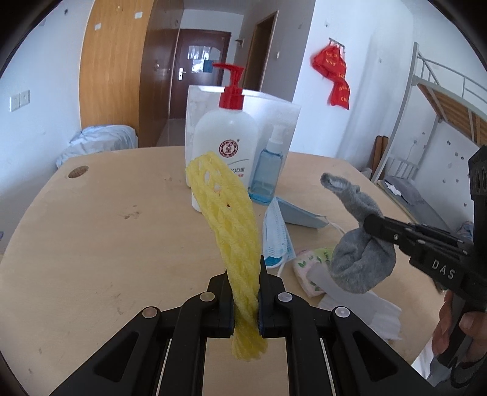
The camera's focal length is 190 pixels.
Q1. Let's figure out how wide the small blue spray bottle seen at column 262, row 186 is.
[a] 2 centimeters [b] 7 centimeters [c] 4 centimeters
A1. [c] 4 centimeters

